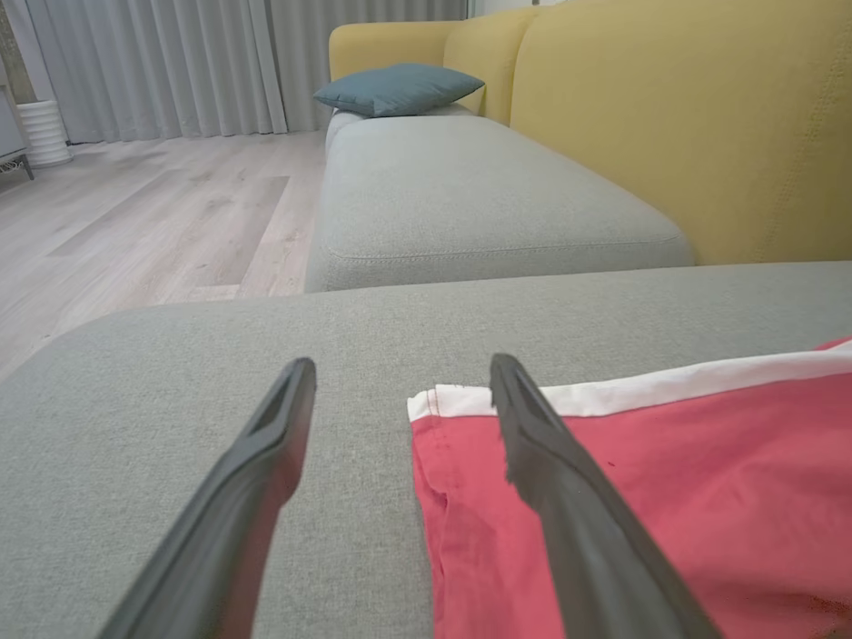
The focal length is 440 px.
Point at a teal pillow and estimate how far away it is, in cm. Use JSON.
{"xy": [402, 90], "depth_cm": 152.3}
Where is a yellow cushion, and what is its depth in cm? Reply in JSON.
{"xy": [769, 104], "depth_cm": 53.8}
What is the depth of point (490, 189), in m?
0.703
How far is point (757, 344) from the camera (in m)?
0.310
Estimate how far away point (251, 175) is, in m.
2.328
